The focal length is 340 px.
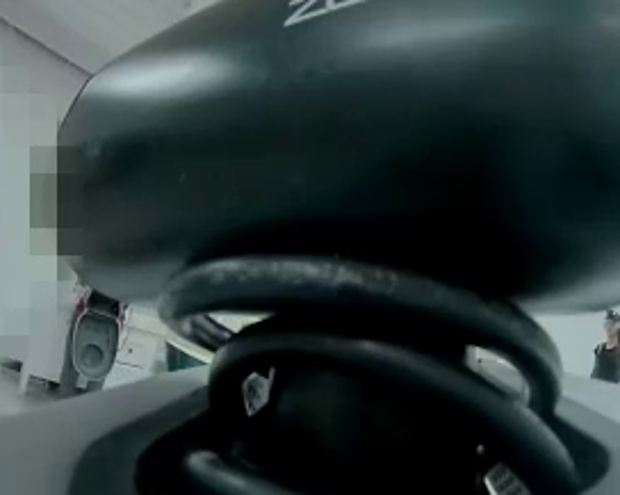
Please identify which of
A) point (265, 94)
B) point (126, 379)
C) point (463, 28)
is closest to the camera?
point (463, 28)

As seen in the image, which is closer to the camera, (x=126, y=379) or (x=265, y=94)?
(x=265, y=94)

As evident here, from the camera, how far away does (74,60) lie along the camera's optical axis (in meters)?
2.504

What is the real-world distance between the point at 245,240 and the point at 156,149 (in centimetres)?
3.8

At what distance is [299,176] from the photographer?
3.27 inches

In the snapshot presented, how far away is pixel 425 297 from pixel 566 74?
5.3 cm

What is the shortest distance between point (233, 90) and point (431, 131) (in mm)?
51

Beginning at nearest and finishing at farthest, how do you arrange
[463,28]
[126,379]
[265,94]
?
[463,28]
[265,94]
[126,379]

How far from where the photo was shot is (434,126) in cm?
6.2

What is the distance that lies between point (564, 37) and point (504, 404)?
0.259 feet

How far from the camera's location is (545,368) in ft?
0.222

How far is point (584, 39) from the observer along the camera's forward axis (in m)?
0.046

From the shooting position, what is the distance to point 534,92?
52 millimetres

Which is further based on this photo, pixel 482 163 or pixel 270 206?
pixel 270 206

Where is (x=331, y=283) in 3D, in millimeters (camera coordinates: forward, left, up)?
(74, -5, -8)

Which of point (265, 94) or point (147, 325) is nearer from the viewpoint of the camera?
point (265, 94)

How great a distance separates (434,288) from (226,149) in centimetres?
5.8

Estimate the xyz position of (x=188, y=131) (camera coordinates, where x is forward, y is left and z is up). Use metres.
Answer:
(0.088, 0.033, 0.030)

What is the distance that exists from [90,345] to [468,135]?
276.7 centimetres

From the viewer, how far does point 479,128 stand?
0.191ft

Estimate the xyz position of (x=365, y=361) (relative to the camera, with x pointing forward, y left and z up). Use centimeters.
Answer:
(7.0, -1.1, -2.4)

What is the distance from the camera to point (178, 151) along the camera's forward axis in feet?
0.295

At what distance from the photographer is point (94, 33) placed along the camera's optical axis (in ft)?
7.818
